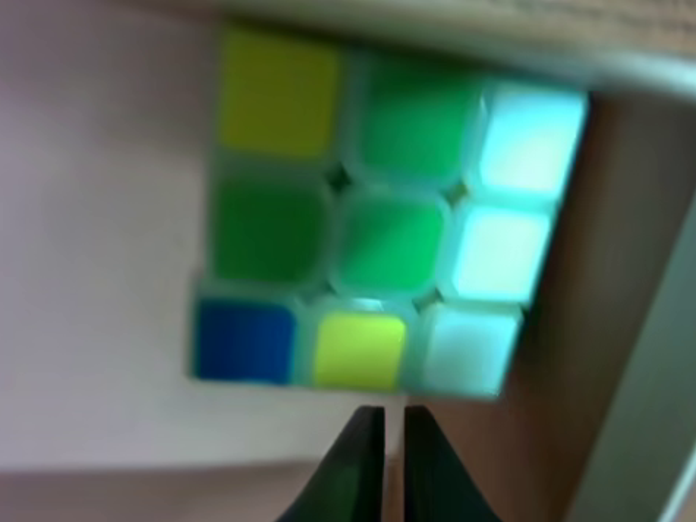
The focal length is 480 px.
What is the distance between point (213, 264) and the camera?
0.250 feet

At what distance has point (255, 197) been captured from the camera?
0.07m

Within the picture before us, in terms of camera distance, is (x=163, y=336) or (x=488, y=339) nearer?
(x=488, y=339)

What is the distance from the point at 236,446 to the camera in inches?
6.31

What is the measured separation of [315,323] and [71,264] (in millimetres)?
84

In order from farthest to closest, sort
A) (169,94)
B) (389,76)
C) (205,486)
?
1. (205,486)
2. (169,94)
3. (389,76)

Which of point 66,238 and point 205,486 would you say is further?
point 205,486

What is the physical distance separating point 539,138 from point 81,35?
10.2 centimetres

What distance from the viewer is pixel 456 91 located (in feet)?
0.23

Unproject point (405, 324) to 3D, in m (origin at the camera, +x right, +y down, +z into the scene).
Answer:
(0.010, 0.011, 0.083)

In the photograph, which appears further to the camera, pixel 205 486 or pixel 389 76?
pixel 205 486

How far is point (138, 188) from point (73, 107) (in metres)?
0.02

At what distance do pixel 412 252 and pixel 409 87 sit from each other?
0.085 ft

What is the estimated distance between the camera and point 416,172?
7.4 cm

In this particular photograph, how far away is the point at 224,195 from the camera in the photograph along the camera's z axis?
73mm

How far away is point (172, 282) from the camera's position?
0.14 m

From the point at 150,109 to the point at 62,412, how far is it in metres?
0.09

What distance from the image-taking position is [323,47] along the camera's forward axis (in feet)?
0.22

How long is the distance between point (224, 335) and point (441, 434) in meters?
0.04

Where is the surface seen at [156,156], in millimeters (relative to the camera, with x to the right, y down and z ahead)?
(-48, -26, 123)

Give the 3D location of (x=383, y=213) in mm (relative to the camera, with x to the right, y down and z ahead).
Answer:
(6, -8, 76)

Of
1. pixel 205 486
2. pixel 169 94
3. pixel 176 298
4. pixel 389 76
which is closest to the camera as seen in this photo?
pixel 389 76

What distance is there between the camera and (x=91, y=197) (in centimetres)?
12.4
